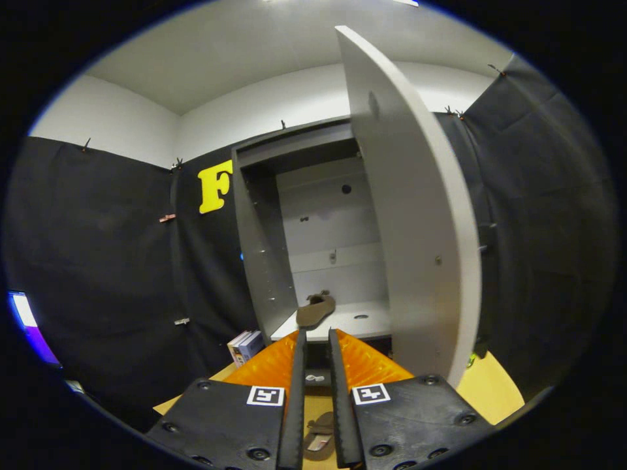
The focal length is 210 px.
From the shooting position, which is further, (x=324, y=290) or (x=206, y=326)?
(x=206, y=326)

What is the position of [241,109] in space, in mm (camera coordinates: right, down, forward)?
(-502, -1023, 1203)

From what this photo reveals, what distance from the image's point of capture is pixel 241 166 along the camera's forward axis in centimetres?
56.4

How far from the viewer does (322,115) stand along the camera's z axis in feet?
3.53

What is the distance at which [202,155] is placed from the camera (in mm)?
1158

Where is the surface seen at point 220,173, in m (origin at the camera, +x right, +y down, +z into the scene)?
(-0.537, -0.410, 1.114)

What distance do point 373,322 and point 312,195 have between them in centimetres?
56.1

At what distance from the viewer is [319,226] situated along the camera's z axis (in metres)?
0.80

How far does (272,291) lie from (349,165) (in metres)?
0.59

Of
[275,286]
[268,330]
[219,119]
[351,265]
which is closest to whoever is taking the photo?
[268,330]

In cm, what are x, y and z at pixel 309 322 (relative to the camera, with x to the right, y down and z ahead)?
(-1.0, 27.3, 53.7)

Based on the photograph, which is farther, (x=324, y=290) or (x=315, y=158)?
(x=324, y=290)

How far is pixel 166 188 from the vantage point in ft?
3.70

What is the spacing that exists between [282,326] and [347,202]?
1.775 ft

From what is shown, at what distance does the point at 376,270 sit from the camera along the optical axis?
733mm

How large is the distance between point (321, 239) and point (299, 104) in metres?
1.03

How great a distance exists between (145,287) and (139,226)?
0.38 m

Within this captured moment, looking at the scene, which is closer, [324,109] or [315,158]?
[315,158]

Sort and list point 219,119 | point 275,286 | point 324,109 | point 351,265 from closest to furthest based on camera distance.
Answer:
point 275,286 → point 351,265 → point 324,109 → point 219,119

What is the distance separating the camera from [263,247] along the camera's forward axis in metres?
0.63

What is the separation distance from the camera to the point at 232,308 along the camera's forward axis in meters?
1.03

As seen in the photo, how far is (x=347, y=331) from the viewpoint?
0.50 m

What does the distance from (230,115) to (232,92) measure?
0.35m
